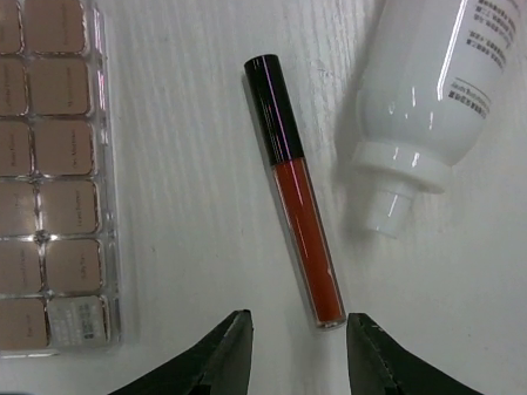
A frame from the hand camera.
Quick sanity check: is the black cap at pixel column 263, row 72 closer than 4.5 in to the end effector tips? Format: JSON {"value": true}
